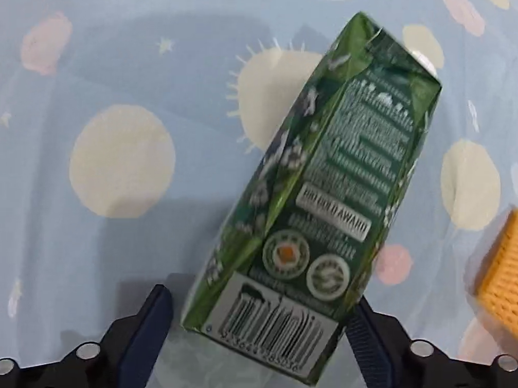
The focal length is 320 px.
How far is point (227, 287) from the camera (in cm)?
9.0
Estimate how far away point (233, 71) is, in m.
0.14
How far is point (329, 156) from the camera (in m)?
0.09
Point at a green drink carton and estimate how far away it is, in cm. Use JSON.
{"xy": [319, 208], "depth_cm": 9.2}
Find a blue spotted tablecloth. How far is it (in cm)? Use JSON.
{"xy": [98, 23], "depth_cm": 13.5}
